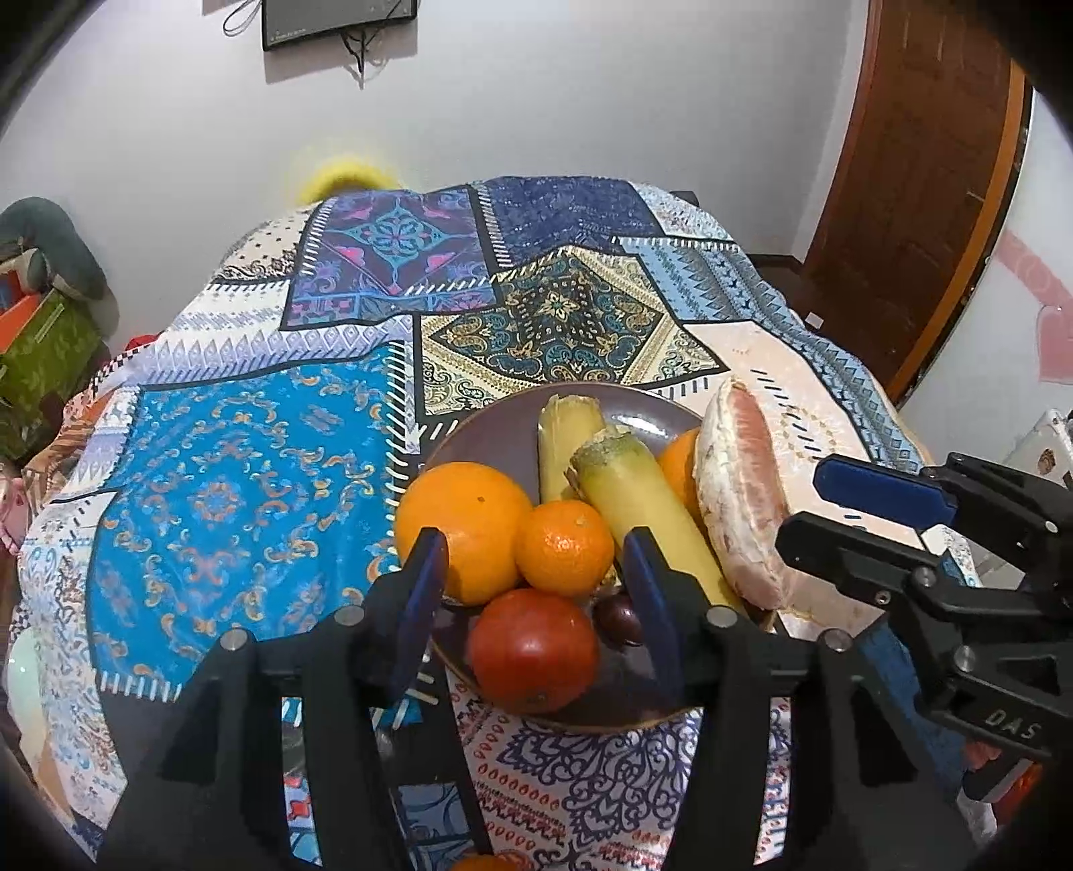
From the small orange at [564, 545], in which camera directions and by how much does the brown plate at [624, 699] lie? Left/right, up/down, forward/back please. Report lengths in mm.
Right 28 mm; down 75 mm; forward 7 mm.

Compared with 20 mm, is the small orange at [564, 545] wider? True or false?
True.

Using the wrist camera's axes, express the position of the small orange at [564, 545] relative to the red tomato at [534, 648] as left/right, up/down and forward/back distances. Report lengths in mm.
Right 10 mm; up 34 mm; forward 14 mm.

